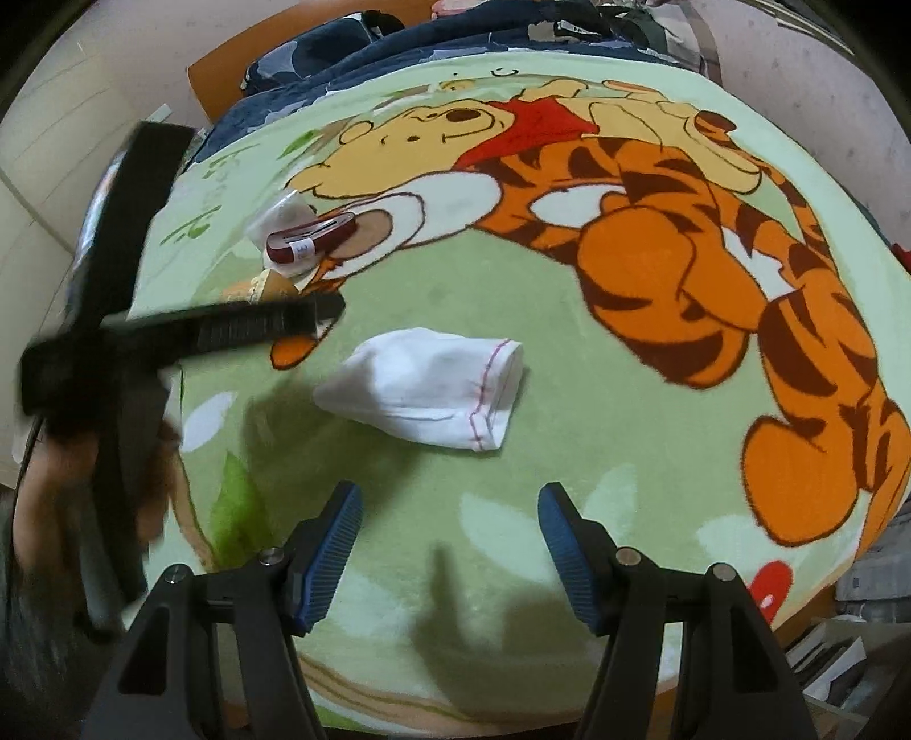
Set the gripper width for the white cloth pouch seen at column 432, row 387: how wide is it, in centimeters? 7.2 centimeters
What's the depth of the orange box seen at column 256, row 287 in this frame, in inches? 11.0 inches
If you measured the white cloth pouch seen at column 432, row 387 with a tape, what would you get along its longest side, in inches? 4.7 inches
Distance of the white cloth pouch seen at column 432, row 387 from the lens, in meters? 0.208 meters
